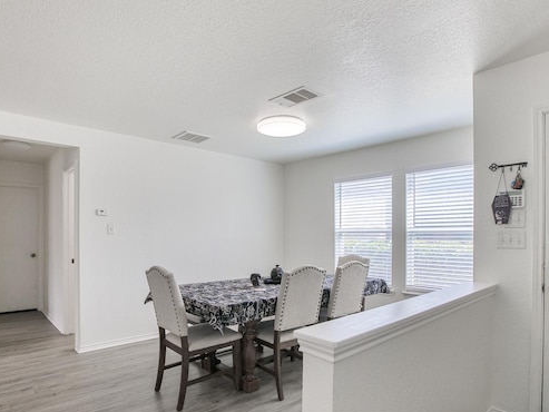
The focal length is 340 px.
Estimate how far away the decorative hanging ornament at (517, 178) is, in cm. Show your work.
Edge pixels: (520, 168), (511, 188)
Actual span ≈ 14.0 cm
Span in the image = √((520 - 511)² + (188 - 168)²) = 22 px
Distance = focal length × actual span / span in the image = 340 × 14.0 / 22 = 216.4 cm
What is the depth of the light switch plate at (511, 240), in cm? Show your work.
Edge pixels: (496, 239), (526, 239)
Actual span ≈ 18.8 cm
Span in the image = 526 - 496 = 30 px
Distance = focal length × actual span / span in the image = 340 × 18.8 / 30 = 213.1 cm
